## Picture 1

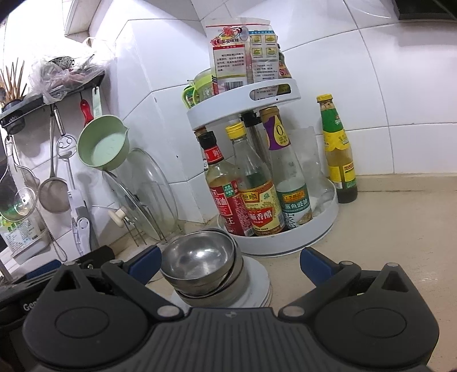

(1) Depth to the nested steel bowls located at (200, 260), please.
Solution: 32.3 centimeters.
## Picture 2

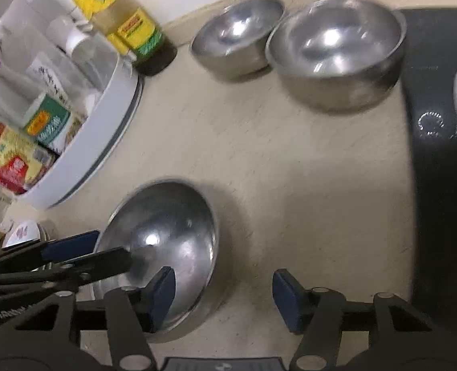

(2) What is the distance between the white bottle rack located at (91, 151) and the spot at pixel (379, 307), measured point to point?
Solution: 37.4 centimeters.
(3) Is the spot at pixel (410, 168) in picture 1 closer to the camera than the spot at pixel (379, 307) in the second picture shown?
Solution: No.
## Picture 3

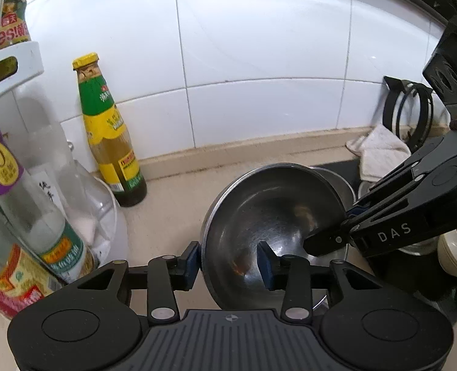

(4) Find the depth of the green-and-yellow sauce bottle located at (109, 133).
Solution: 29.3 centimeters.
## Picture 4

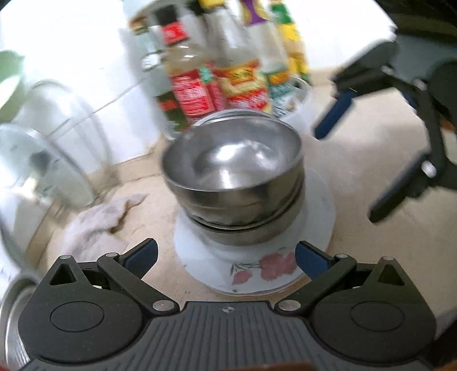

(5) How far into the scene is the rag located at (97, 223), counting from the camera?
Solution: 31.5 centimeters.
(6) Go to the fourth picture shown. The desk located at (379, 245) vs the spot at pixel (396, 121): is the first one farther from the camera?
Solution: No.
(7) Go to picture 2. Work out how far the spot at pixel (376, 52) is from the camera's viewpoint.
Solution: 20.3 centimeters.
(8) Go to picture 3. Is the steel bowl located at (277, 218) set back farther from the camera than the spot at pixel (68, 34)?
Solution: No.
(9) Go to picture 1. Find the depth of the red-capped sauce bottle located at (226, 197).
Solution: 40.4 centimeters.
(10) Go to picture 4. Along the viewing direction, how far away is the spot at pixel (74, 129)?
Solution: 34.1 centimeters.
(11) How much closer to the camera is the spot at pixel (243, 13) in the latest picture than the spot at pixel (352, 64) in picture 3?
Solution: 13.0 centimeters.
